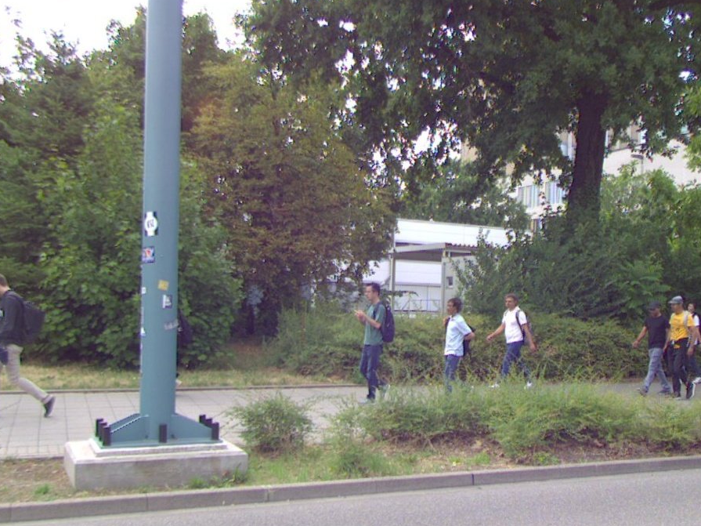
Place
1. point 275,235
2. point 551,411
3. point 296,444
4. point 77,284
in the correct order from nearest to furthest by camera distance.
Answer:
point 296,444, point 551,411, point 77,284, point 275,235

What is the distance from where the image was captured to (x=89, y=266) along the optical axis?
1439 cm

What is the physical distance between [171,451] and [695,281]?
46.8ft

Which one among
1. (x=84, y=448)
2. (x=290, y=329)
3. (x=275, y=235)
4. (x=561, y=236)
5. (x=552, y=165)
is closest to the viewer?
(x=84, y=448)

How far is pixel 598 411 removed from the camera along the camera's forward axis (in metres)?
8.73

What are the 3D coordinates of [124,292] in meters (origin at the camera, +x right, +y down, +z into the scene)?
(-4.71, 0.62, 16.46)

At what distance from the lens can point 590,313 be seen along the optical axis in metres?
16.6

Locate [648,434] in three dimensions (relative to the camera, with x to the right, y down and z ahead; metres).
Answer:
(3.54, 1.95, 8.97)

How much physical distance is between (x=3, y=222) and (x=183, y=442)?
1151 centimetres

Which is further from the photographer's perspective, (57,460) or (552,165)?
(552,165)

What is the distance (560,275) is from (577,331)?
183 centimetres

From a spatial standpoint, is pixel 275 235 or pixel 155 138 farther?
pixel 275 235

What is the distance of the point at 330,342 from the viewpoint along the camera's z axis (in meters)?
15.2

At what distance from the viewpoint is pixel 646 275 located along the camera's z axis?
16348 millimetres

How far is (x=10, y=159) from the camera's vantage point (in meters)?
16.1

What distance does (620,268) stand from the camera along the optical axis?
16.8 m

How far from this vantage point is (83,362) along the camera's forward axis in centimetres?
1576

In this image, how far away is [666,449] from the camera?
859 cm

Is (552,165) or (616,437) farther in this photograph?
(552,165)

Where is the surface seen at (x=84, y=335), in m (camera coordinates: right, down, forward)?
(-5.29, 1.41, 15.60)

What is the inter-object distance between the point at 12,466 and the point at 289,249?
19.9 m

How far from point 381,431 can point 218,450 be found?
1.55 meters

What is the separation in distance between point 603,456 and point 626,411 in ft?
3.58
